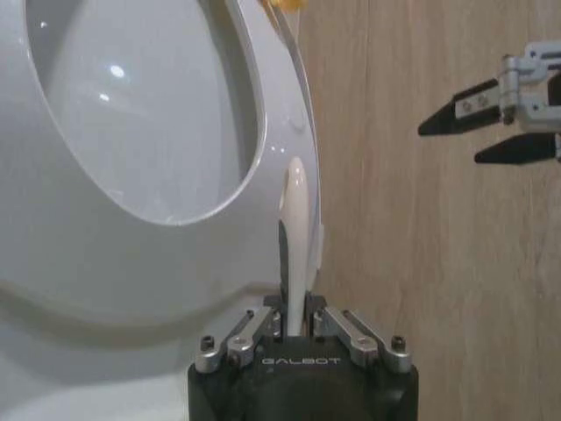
Camera distance of the spot at x=210, y=267?
(a) 2.15 m
(b) 1.08 m
(c) 0.27 m
(d) 0.54 m
(c)

At what distance from the camera does the brush @ x=293, y=238 appear?
(a) 0.31 m
(b) 0.17 m
(b)

Along the viewing direction, how far away is the spot at x=422, y=156?
(a) 0.81 m
(b) 0.57 m
(c) 1.15 m
(d) 1.64 m
(b)

The spot at x=113, y=365 and the spot at x=95, y=192: which of them is farther from the lens?
(a) the spot at x=95, y=192
(b) the spot at x=113, y=365
(b)

Report the depth value at the spot at x=261, y=64.
(a) 0.34 m
(b) 0.52 m
(a)

Which of the two, the spot at x=284, y=49 or the spot at x=472, y=243, is further from the camera?
(a) the spot at x=472, y=243
(b) the spot at x=284, y=49
(a)

